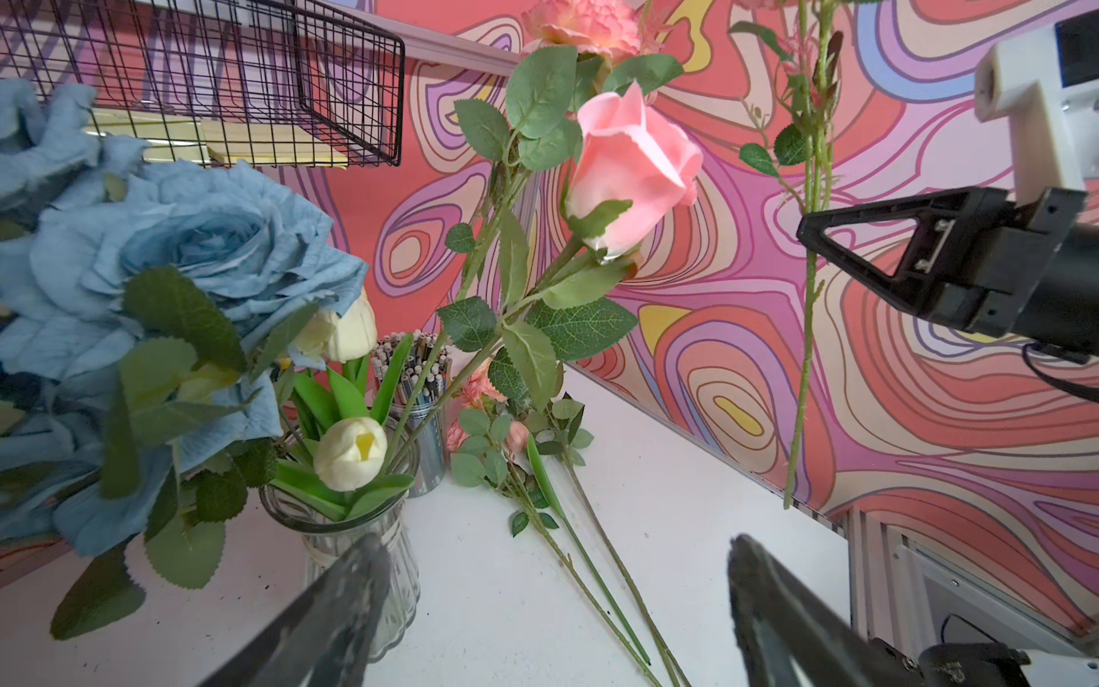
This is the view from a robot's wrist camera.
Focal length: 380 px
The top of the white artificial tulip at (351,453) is 30.2 cm above the table.
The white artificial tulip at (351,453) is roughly 3.2 cm across.
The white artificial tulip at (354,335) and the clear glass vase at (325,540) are 13.8 cm apart.
